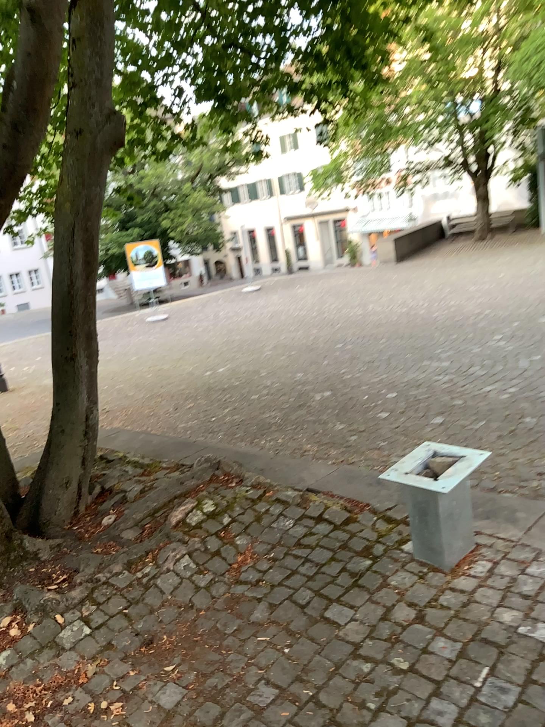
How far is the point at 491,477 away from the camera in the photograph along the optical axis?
354cm

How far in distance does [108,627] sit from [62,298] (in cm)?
168

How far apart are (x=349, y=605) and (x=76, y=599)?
1.16 metres

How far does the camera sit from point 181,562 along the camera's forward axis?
2725mm

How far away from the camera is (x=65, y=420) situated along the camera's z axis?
10.8 ft

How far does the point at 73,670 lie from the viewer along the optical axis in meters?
2.23

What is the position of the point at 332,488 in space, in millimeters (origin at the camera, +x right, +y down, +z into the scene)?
(319, 692, 3297)

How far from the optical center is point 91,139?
309cm

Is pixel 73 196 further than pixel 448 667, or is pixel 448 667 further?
pixel 73 196

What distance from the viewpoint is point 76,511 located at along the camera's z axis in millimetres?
3303

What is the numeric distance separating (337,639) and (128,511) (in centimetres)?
148

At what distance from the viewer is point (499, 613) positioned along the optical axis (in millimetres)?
2133

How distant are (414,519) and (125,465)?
6.72 feet

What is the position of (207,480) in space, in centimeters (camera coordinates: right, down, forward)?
(-38, 67, 342)

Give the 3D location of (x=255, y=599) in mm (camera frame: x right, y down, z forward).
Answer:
(-73, 957, 2434)

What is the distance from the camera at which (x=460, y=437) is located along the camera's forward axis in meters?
4.27

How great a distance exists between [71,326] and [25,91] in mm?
1458

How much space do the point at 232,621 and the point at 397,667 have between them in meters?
0.67

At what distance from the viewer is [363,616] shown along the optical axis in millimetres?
2221
